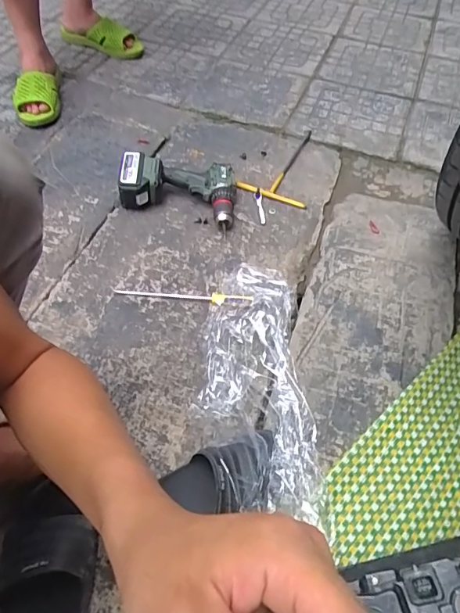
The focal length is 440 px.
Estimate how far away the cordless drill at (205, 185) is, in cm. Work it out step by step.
Opposite edges: (117, 181), (236, 199)
Physical span ≈ 26.2 cm
Span in pixels = √((236 − 117)² + (199 − 181)²) = 120 px
Distance = focal length × physical span / span in pixels = 440 × 26.2 / 120 = 96.1 cm
